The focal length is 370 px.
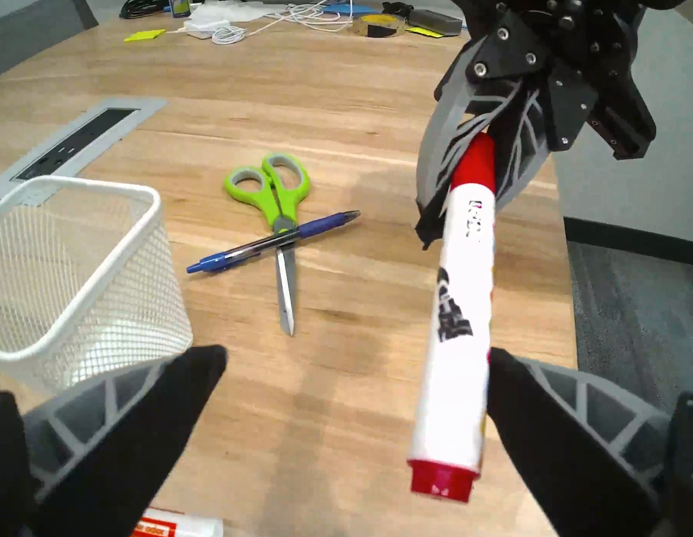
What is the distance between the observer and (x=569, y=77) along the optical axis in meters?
0.139

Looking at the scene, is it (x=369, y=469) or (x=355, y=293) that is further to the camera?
(x=355, y=293)

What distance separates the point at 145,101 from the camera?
50.5 cm

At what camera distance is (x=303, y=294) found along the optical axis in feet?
0.876

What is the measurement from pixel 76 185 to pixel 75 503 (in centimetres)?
17.3

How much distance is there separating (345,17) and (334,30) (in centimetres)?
12.3

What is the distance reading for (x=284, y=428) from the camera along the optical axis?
8.02 inches

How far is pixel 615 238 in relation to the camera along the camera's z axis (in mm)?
1308

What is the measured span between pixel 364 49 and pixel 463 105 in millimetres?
616

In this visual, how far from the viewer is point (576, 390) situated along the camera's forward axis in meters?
0.076

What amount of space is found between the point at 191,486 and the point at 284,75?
568 millimetres

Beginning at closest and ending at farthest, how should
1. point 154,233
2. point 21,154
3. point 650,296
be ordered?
point 154,233, point 21,154, point 650,296

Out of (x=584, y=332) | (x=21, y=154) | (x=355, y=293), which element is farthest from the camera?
(x=584, y=332)

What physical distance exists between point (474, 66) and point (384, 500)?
0.655ft

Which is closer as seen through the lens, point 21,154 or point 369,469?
point 369,469

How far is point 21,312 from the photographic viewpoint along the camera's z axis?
18.0cm

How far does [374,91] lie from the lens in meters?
0.515

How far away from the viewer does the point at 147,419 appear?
3.01 inches

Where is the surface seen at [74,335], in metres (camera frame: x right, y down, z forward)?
(-0.099, 0.025, 0.125)

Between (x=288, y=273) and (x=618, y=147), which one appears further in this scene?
(x=288, y=273)

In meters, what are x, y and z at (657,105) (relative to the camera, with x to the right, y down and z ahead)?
(0.928, -0.480, 0.939)

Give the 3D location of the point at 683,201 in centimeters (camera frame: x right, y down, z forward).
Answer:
(118.6, -22.8, 112.5)

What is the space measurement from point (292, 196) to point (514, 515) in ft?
0.910
